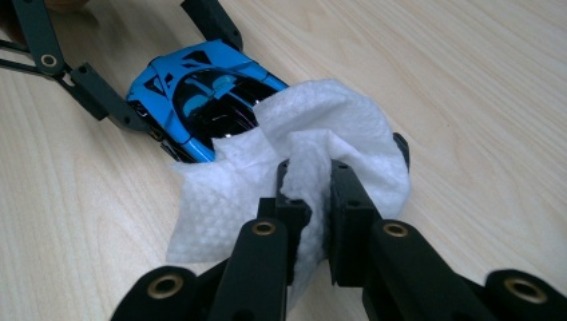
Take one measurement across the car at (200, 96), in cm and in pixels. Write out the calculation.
True span ≈ 6.5 cm
Endpoints: (161, 142), (239, 52)
Span in pixels = √((239 - 161)² + (142 - 52)²) = 119 px
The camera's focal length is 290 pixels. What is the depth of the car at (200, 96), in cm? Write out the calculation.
Distance from the camera = focal length × true span / span in pixels = 290 × 6.5 / 119 = 15.8 cm
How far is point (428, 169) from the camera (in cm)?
15.8
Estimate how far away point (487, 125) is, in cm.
17.4
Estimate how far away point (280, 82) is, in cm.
15.4
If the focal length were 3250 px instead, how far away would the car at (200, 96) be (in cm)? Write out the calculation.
Distance from the camera = focal length × true span / span in pixels = 3250 × 6.5 / 119 = 177.5 cm
